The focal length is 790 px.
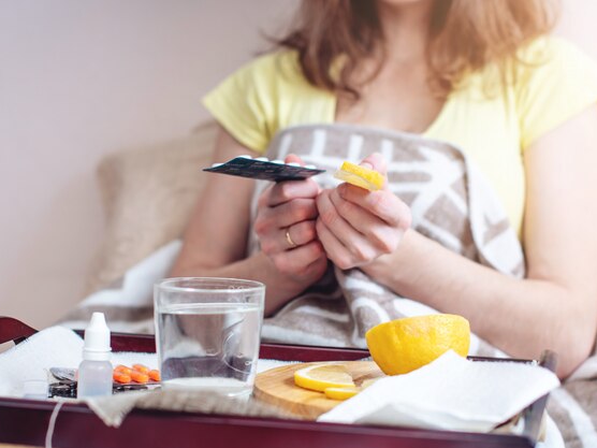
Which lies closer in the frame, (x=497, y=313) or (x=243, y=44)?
(x=497, y=313)

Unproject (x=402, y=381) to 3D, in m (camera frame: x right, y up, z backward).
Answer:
(0.07, -0.11, -0.56)

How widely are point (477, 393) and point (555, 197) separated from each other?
0.65 metres

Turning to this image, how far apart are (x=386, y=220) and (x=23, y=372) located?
391 mm

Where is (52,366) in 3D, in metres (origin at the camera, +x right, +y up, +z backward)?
(-0.21, -0.12, -0.67)

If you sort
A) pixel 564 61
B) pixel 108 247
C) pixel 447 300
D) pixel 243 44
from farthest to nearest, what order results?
1. pixel 243 44
2. pixel 108 247
3. pixel 564 61
4. pixel 447 300

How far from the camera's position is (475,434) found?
0.46 m

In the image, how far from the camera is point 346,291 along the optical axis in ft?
3.21

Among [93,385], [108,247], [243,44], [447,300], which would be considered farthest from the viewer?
[243,44]

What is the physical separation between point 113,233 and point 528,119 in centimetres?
75

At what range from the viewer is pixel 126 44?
173 centimetres

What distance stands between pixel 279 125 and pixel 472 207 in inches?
15.2

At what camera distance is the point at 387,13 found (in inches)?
53.6

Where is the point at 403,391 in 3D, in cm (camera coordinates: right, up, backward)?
(7, -11, -53)

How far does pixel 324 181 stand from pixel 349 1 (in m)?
0.45

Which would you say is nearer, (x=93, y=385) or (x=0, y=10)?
(x=93, y=385)

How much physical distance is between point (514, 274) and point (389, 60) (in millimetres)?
434

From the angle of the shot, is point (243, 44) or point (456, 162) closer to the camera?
point (456, 162)

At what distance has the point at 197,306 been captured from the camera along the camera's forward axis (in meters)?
0.57

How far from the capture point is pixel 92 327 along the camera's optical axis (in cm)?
57

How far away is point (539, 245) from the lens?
3.63 ft

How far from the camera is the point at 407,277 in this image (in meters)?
1.00

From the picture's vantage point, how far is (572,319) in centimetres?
105
